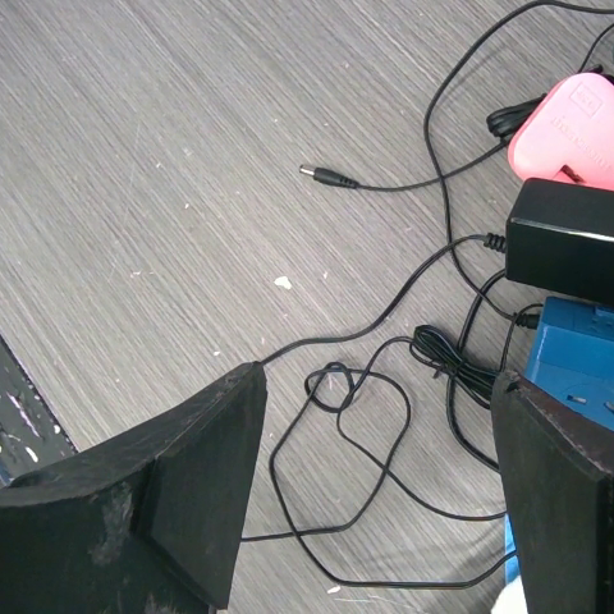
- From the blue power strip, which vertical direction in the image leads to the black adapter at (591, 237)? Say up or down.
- Up.
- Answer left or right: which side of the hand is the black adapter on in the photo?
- Right.
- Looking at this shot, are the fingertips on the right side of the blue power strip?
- No.
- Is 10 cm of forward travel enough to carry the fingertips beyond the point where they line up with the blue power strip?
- Yes.
